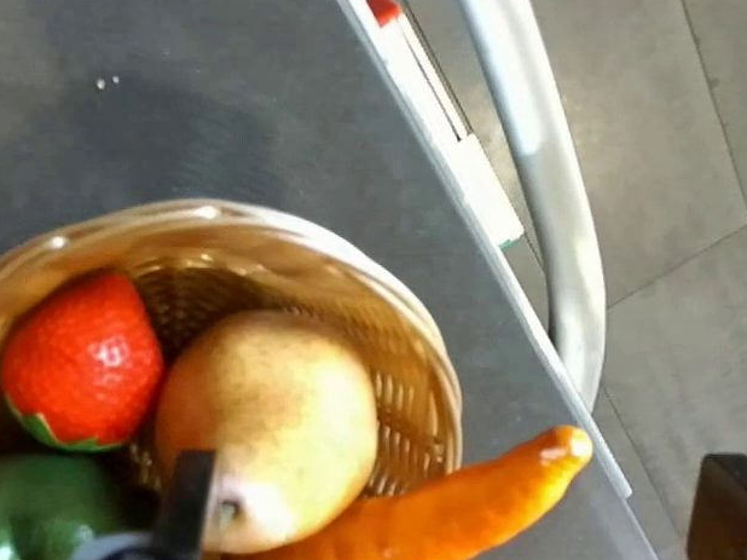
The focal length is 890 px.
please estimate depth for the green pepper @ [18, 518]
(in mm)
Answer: 218 millimeters
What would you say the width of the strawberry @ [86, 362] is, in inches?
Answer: 1.6 inches
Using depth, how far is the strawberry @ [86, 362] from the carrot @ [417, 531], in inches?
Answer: 3.7 inches
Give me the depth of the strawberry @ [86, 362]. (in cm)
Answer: 22.0 centimeters
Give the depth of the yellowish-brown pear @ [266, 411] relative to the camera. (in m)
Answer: 0.218 meters
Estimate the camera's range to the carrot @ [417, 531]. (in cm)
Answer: 22.2 centimeters
